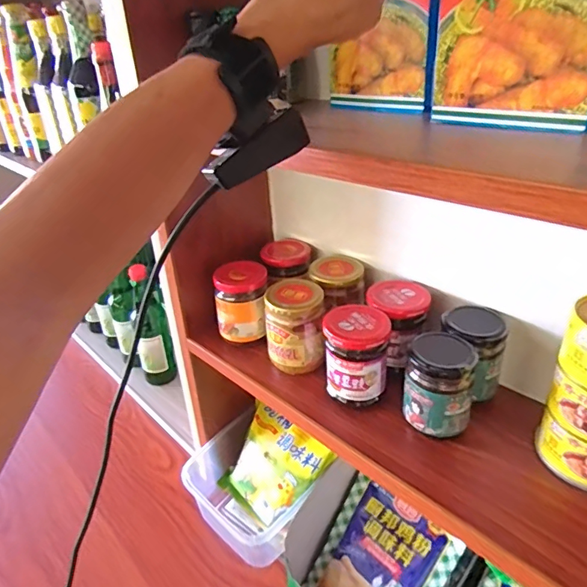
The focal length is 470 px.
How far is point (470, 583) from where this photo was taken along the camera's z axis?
1.623 ft

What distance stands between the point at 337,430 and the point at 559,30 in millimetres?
391

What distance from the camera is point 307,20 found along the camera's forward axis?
264mm

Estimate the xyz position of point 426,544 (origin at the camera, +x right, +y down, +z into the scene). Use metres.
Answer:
(0.145, 0.279, 0.570)

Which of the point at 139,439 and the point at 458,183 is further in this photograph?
the point at 139,439

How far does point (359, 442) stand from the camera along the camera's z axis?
1.630 feet

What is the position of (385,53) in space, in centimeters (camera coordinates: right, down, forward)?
(8.1, -21.4, 41.2)

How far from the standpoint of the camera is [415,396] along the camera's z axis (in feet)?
1.47

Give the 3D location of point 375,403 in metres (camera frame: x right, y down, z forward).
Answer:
(0.081, 0.111, 0.503)

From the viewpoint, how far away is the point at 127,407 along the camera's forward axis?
2.923 feet

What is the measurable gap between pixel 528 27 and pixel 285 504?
1.906 ft

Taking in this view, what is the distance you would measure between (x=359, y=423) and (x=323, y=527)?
199 mm

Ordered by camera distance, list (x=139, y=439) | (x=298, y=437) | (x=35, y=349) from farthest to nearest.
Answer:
1. (x=139, y=439)
2. (x=298, y=437)
3. (x=35, y=349)

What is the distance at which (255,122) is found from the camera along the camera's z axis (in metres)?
0.28

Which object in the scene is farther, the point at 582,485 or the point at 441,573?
the point at 441,573

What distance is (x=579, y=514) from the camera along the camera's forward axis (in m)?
0.40

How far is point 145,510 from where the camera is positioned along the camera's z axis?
73.0cm

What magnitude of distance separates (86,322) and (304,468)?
0.65 meters

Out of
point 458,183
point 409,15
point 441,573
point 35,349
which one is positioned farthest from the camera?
point 441,573

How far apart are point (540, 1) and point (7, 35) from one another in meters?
0.80

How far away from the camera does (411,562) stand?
56.6 cm

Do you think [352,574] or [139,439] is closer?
[352,574]

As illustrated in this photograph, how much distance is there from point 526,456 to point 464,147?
0.906ft
